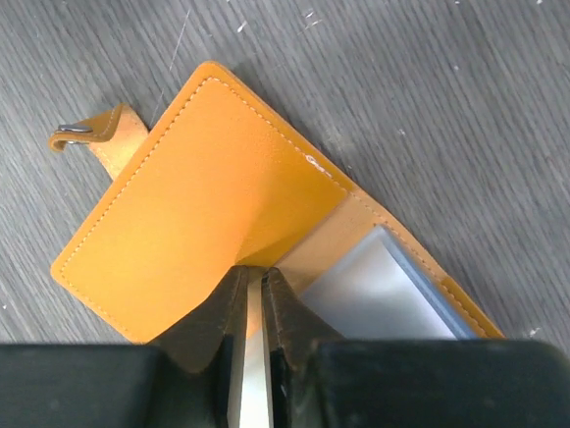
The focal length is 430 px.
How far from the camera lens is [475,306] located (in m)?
0.138

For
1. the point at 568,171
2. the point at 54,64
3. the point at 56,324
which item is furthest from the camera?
the point at 56,324

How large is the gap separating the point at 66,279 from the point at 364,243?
109 millimetres

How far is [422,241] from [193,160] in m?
0.079

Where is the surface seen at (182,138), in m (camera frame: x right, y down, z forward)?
(-0.032, -0.024, 0.133)

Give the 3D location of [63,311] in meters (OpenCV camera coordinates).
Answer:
(-0.094, 0.042, 0.174)

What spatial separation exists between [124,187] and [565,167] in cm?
13.7

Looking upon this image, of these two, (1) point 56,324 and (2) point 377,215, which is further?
(1) point 56,324

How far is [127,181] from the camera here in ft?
0.455

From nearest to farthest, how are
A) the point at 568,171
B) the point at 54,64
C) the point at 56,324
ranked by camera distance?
1. the point at 568,171
2. the point at 54,64
3. the point at 56,324

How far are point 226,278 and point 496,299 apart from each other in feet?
0.287

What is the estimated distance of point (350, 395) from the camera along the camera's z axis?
0.108 ft

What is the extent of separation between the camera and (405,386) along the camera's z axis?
1.26 inches

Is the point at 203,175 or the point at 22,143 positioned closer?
the point at 203,175

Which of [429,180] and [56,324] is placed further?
[56,324]

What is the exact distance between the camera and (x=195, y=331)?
8.6cm

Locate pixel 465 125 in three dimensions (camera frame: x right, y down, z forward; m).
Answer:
(0.054, -0.027, 0.131)

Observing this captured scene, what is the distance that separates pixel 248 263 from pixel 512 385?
0.376 feet

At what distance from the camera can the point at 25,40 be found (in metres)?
0.152

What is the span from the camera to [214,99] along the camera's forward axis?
12.9 centimetres

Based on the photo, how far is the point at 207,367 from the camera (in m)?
0.061

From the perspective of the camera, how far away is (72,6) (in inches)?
5.77
